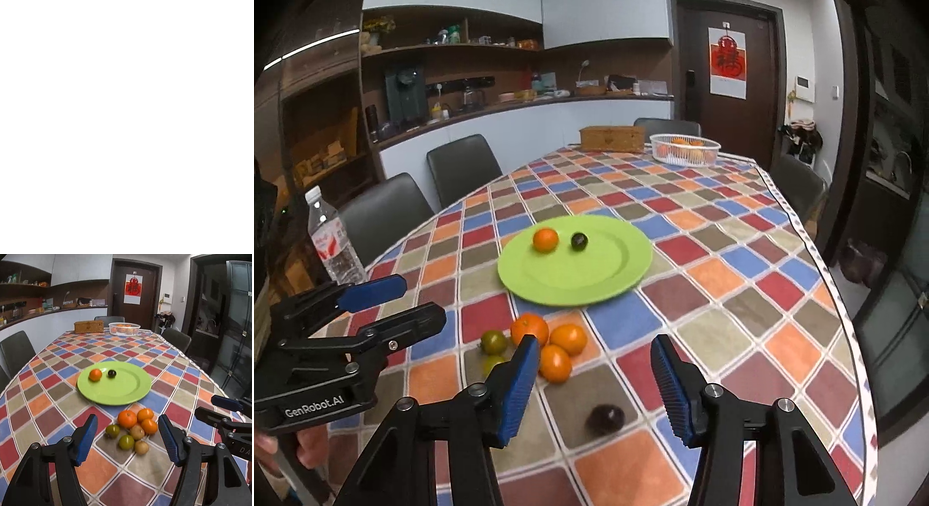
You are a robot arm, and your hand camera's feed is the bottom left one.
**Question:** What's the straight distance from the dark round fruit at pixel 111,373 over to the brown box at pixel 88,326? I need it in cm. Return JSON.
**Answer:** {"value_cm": 74}

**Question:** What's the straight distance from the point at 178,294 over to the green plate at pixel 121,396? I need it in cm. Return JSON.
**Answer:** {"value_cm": 237}

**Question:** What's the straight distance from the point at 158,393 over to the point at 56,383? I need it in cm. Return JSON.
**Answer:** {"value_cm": 33}

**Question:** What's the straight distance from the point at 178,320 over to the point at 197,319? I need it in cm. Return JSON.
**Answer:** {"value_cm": 36}

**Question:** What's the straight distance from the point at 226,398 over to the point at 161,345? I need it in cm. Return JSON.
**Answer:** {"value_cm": 69}

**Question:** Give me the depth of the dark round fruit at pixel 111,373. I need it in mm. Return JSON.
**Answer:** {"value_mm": 374}

